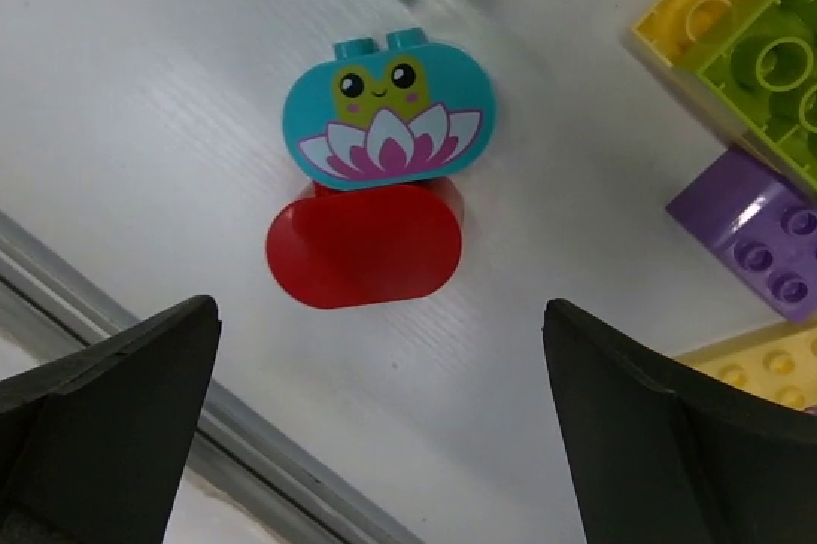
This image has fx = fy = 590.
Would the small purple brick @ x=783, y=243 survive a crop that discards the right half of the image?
no

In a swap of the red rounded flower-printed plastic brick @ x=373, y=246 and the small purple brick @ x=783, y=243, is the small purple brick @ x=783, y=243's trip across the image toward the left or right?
left

